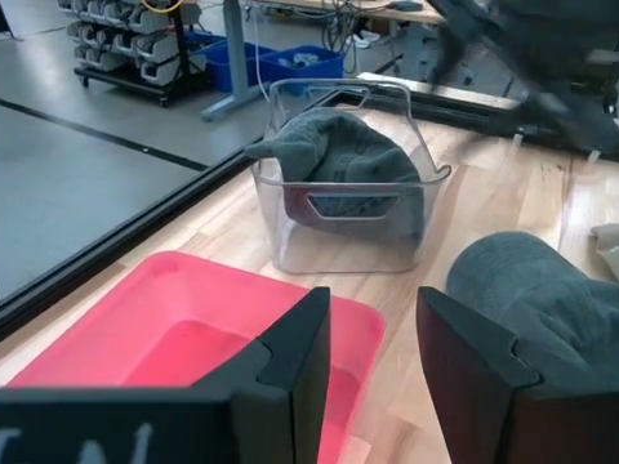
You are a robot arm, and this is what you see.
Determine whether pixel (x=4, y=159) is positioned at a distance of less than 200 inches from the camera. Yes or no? yes
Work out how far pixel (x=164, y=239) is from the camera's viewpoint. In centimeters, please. Looks like 45.3 centimeters.
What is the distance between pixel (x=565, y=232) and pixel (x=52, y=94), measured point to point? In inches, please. Looks like 149.1 inches.
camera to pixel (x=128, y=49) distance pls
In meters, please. The depth is 2.993 meters.
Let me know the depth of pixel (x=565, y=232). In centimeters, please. Pixel (x=565, y=232) sits about 44.9 centimeters away.
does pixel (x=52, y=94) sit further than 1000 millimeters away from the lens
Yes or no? yes
